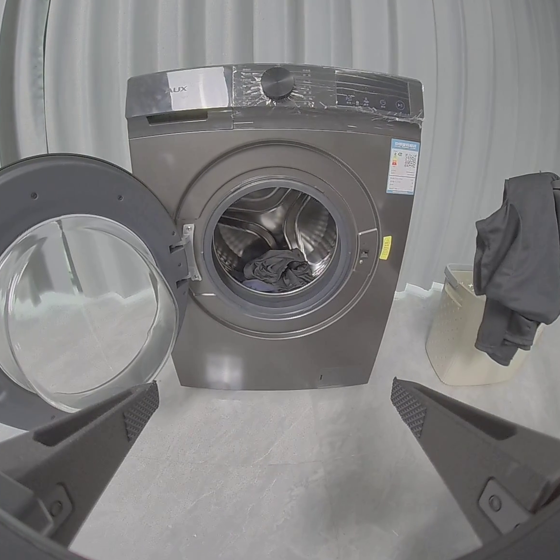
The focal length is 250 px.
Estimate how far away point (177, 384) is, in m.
0.74
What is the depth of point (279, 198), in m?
0.77
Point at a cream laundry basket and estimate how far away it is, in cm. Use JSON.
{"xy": [454, 356], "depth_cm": 65.7}
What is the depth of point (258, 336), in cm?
62.9
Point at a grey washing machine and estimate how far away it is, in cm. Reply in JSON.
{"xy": [293, 184], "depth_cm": 48.1}
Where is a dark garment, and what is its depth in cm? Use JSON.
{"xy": [284, 269], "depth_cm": 69.1}
